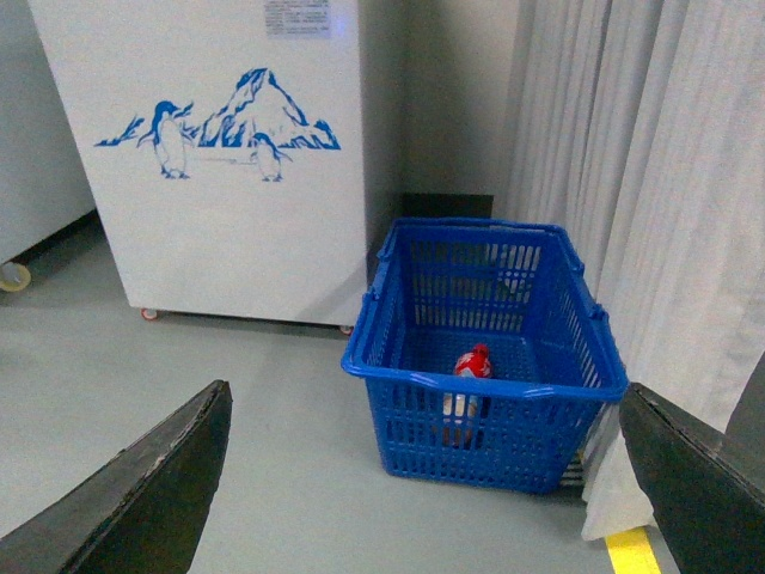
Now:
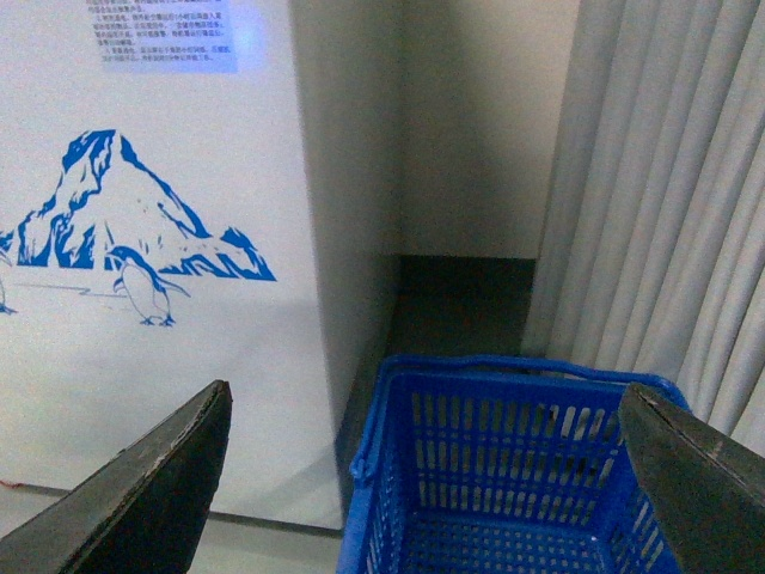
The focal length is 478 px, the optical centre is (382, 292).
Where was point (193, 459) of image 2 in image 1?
on the gripper
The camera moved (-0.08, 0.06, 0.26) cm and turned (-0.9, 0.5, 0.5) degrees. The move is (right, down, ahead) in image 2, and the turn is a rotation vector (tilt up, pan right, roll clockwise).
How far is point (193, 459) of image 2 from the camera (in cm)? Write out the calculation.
In image 1: it moves with the camera, so can't triangulate
Estimated depth ≈ 8.1 cm
